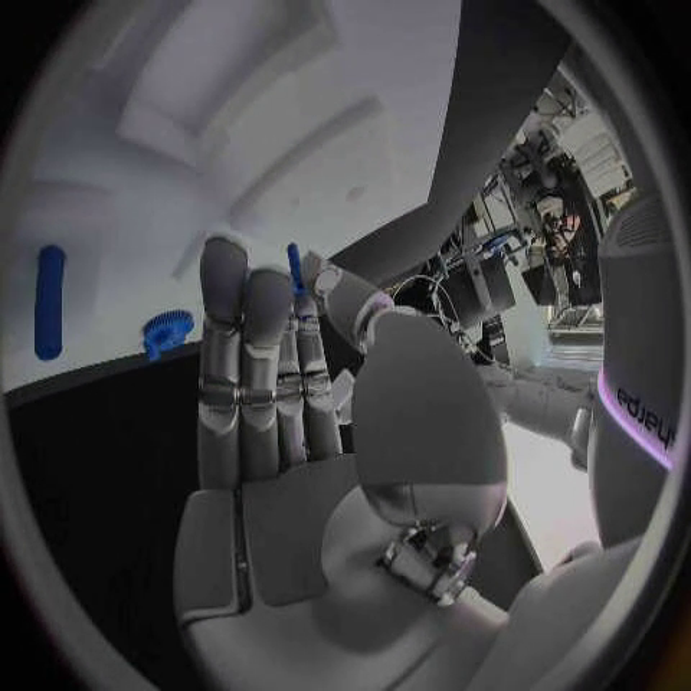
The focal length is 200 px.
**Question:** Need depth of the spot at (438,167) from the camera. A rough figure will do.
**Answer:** 15 centimetres

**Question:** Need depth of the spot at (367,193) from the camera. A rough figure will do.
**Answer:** 15 centimetres

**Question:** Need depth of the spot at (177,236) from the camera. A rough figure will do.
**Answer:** 9 centimetres

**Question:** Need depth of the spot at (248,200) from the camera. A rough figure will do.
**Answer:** 10 centimetres

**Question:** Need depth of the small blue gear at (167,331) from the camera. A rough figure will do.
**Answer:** 16 centimetres

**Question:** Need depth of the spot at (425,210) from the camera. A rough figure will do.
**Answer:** 24 centimetres

